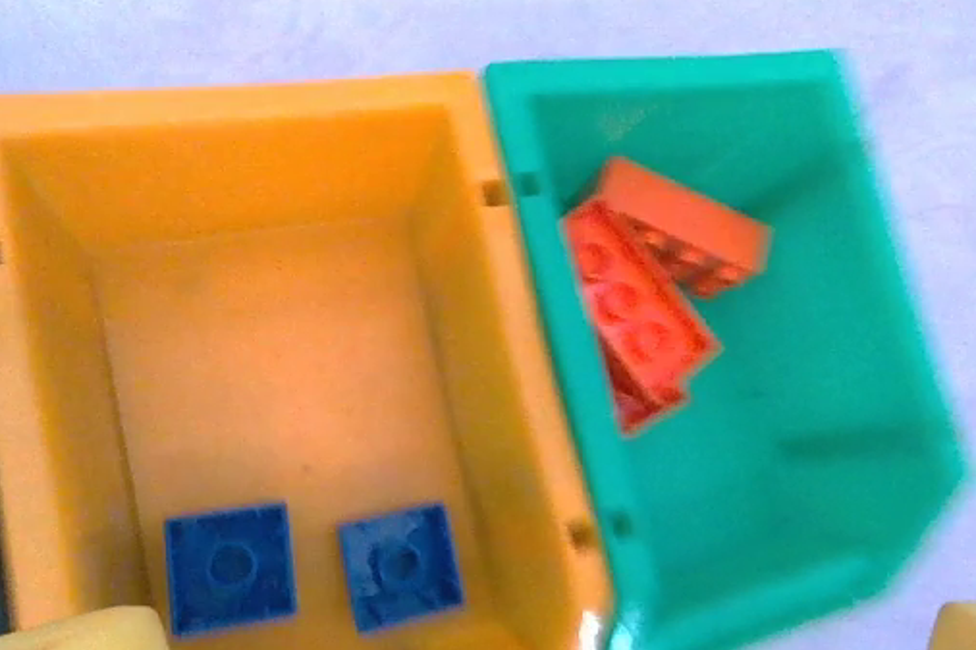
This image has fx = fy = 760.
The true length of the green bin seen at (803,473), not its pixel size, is 18 centimetres.
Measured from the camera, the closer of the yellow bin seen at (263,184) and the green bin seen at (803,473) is the yellow bin.
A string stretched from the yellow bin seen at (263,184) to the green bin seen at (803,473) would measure 21 centimetres.
